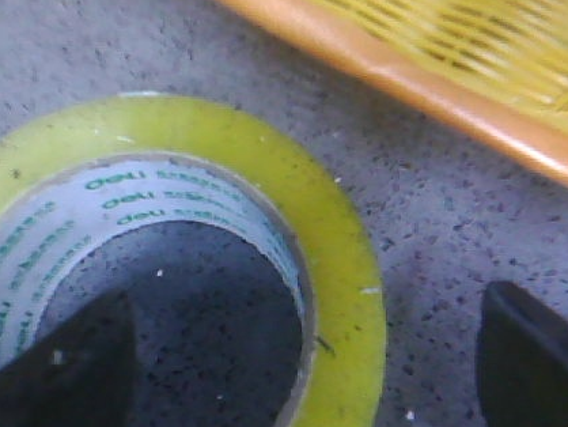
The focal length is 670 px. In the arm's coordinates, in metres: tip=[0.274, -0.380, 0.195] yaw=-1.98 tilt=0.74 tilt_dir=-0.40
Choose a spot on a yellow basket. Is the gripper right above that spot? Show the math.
Yellow basket: pixel (551, 14)
Where the gripper would land: (297, 376)
Error right in the image: about 0.080 m
Error up in the image: about 0.119 m
Image right, in the arm's axes = (cos(yaw), sin(yaw)) = (cos(-1.98), sin(-1.98)) = (-0.398, -0.917)
Image up, in the arm's axes = (-sin(yaw), cos(yaw)) = (0.917, -0.398)
Move = error right * image right + error up * image up = 0.080 * (-0.398, -0.917) + 0.119 * (0.917, -0.398) = (0.077, -0.121) m
Target = tip + move = (0.274, -0.380) + (0.077, -0.121) = (0.351, -0.501) m
Length of the move = sqrt(0.077^2 + (-0.121)^2) = 0.143 m
Lined up (within 0.02 m)? 0.143 >= 0.02, so no
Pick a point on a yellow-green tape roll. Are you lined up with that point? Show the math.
Yellow-green tape roll: pixel (98, 170)
Where the gripper would land: (297, 376)
Error right in the image: about -0.048 m
Error up in the image: about 0.046 m
Image right, in the arm's axes = (cos(yaw), sin(yaw)) = (cos(-1.98), sin(-1.98)) = (-0.398, -0.917)
Image up, in the arm's axes = (-sin(yaw), cos(yaw)) = (0.917, -0.398)
Move = error right * image right + error up * image up = -0.048 * (-0.398, -0.917) + 0.046 * (0.917, -0.398) = (0.061, 0.026) m
Target = tip + move = (0.274, -0.380) + (0.061, 0.026) = (0.335, -0.354) m
Length of the move = sqrt(0.061^2 + 0.026^2) = 0.066 m
Lined up (within 0.02 m)? 0.066 >= 0.02, so no
